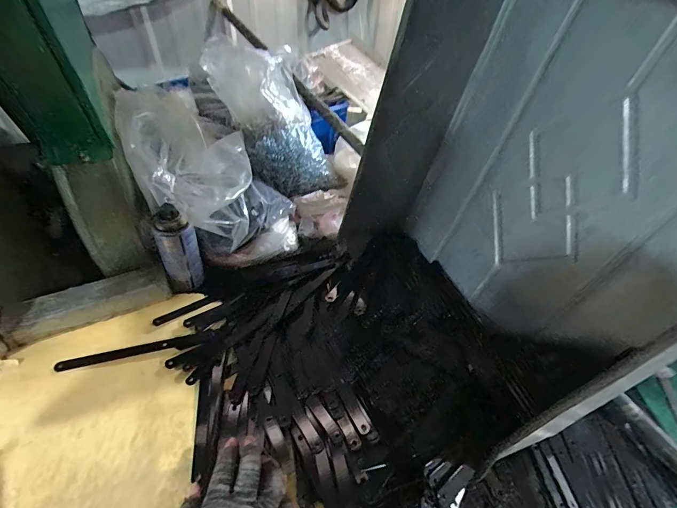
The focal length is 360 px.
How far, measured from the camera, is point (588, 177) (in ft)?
1.251

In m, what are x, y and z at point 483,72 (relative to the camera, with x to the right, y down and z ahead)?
(0.193, -0.242, 0.477)

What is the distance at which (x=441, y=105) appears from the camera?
0.516 m

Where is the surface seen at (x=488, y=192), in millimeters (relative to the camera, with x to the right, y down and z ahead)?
(214, -88, 509)

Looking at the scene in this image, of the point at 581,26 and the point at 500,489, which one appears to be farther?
the point at 500,489

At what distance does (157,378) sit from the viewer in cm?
49.8

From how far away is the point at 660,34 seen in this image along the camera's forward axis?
0.313 m

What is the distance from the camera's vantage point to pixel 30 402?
1.494 feet

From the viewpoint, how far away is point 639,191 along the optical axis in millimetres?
344

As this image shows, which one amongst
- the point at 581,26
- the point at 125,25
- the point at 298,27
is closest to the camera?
the point at 581,26

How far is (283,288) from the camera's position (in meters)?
0.596

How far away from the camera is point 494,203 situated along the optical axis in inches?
19.68

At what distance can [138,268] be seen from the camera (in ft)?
1.872

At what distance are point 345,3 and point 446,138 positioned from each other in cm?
78.5

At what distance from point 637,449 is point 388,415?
0.338 metres

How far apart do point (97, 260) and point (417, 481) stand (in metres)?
0.532

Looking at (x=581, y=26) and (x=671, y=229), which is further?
(x=581, y=26)

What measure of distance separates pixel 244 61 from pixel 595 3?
0.512 meters

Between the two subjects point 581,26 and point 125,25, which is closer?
point 581,26

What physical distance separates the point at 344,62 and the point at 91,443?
2.929ft

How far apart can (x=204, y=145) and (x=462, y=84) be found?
0.405m

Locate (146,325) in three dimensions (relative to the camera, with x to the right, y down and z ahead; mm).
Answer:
(-293, 110, 547)

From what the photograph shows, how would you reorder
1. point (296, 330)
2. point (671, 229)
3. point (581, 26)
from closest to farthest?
1. point (671, 229)
2. point (581, 26)
3. point (296, 330)
